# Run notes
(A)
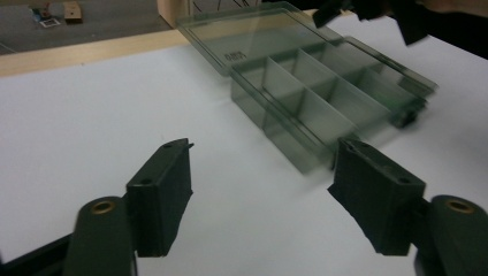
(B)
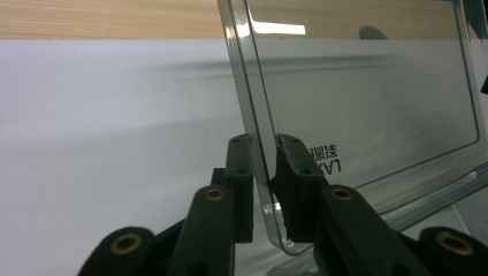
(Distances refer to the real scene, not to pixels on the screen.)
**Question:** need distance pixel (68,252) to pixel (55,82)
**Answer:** 3.3 inches

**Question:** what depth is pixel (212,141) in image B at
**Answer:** 5.8 inches

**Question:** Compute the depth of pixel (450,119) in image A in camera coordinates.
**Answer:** 12.1 inches

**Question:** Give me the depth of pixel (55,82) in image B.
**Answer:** 5.1 inches

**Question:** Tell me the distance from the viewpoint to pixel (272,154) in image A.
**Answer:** 9.2 inches

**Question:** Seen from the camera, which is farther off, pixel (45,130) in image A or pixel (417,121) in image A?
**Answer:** pixel (417,121) in image A

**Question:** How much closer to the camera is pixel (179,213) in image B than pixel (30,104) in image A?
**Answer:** 4.7 inches

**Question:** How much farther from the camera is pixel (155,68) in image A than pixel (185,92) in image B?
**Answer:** 6.3 inches

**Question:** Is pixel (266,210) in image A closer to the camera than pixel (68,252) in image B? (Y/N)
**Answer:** N

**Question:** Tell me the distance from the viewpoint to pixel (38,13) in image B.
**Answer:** 6.3 inches

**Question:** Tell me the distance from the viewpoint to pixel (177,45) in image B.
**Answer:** 6.5 inches

